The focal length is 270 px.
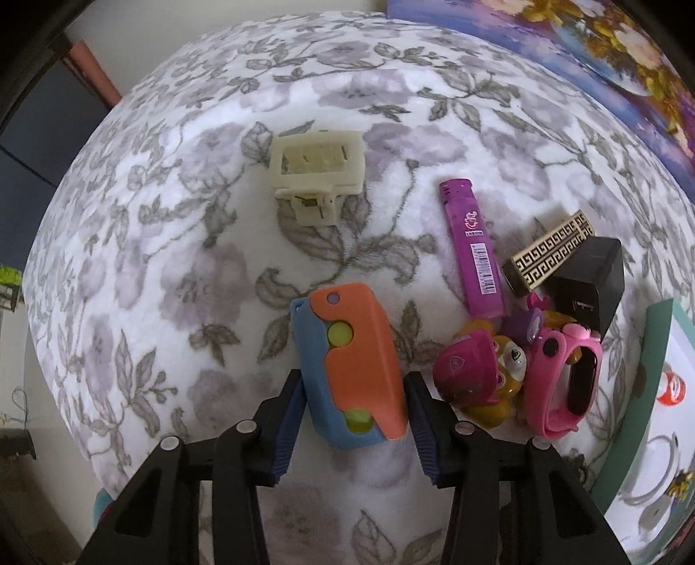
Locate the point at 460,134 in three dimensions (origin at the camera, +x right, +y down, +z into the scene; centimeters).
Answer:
(7.7, -12.2, 15.0)

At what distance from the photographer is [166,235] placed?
156 millimetres

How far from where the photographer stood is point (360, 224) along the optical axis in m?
0.142

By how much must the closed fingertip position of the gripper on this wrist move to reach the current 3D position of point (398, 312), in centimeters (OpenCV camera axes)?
(2.3, -3.2, 0.1)

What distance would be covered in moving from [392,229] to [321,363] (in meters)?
0.083

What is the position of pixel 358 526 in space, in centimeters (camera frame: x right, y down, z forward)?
(0.4, 12.1, 11.0)

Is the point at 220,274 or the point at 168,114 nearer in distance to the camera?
the point at 220,274

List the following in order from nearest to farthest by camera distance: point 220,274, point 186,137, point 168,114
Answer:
point 220,274
point 186,137
point 168,114

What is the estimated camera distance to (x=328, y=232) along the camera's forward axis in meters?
0.144

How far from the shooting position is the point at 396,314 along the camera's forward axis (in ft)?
0.432

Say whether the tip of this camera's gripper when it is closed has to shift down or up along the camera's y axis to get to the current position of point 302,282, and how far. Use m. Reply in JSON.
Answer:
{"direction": "up", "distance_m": 0.047}

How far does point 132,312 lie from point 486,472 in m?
0.222

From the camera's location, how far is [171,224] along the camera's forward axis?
158mm

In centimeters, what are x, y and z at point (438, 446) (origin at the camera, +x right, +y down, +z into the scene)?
(2.5, 4.1, 6.8)

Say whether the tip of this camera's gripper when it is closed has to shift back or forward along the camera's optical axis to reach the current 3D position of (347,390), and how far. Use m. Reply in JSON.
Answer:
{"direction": "back", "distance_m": 0.033}

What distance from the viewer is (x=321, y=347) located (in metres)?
0.100

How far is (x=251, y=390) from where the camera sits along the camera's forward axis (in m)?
0.130

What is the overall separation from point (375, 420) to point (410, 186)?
0.419 feet

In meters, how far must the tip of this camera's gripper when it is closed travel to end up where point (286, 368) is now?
0.033

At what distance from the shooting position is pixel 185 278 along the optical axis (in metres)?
0.147

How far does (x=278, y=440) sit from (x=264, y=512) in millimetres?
96

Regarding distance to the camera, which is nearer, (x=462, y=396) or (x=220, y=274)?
(x=462, y=396)

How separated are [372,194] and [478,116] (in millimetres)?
120

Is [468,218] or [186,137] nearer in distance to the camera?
[468,218]

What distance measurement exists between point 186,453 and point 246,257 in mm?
112

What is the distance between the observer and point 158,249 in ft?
0.508

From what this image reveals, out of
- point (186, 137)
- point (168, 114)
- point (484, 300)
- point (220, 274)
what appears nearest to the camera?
point (484, 300)
